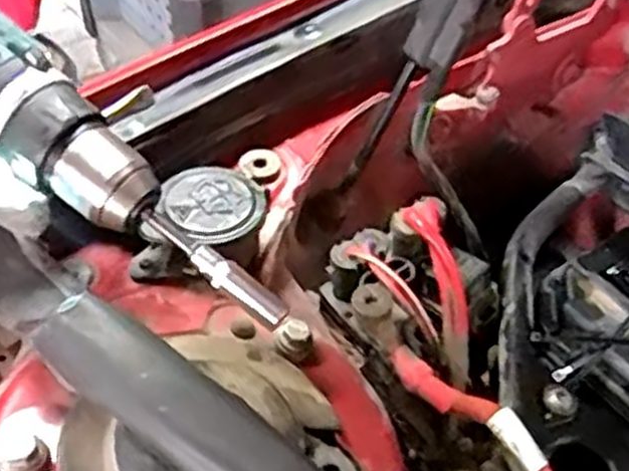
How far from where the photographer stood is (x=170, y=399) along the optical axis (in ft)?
1.021

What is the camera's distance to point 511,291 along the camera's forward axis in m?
0.474

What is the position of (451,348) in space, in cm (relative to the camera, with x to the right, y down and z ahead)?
(7.7, 6.4, 43.3)

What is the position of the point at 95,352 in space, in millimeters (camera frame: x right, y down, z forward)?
(-89, 49, 328)

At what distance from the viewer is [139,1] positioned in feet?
4.994

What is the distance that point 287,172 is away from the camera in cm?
49.4

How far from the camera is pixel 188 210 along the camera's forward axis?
1.370 feet

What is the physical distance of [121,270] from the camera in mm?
443

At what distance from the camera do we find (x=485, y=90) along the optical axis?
53.5cm

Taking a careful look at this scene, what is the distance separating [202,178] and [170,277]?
0.182 ft

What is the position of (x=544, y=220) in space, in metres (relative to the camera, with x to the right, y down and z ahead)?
(0.150, -0.009, 0.508)

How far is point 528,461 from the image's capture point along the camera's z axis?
34.6 cm

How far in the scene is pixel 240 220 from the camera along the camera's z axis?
413 millimetres
